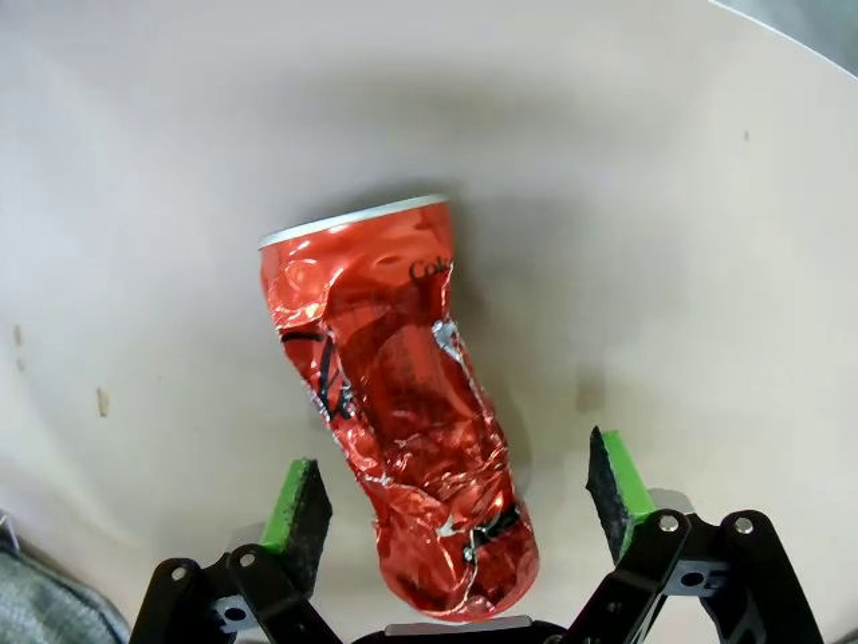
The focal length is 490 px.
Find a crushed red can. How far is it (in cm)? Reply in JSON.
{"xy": [355, 285], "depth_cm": 10.4}
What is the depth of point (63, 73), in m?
0.13
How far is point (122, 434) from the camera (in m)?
0.17
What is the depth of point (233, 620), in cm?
8.7
